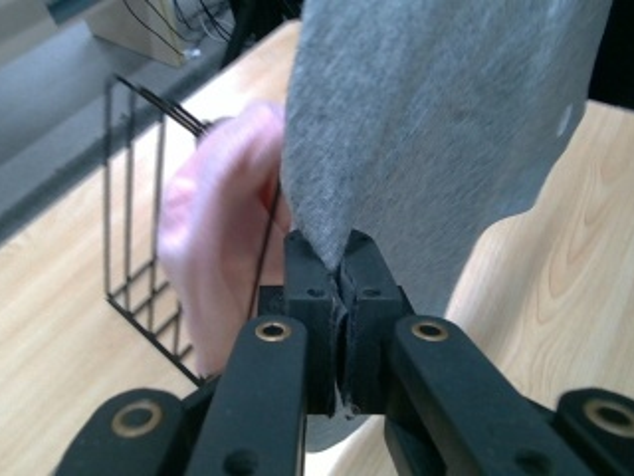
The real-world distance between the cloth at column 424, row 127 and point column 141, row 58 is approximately 1874 mm.
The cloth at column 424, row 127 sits 121 mm from the camera.
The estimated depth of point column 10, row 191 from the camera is 1284 mm.
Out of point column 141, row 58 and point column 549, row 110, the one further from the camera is point column 141, row 58.
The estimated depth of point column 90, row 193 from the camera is 456 mm.
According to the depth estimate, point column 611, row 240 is 402 mm from the camera.
